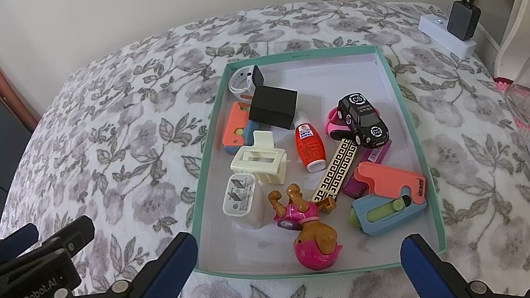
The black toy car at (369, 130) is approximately 34 millimetres in width.
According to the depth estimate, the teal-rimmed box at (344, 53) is 338 millimetres from the camera.
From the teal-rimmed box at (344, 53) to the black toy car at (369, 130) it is 166 millimetres.
